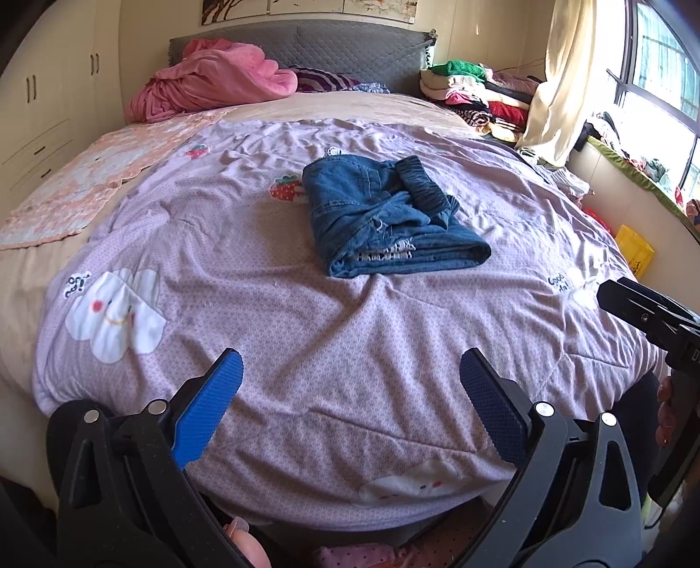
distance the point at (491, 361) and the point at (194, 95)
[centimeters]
152.7
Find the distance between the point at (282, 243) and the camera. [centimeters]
26.6
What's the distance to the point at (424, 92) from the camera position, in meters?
1.629
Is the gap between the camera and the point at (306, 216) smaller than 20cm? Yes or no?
no
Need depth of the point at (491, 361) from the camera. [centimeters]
19.7
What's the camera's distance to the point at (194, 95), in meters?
0.950
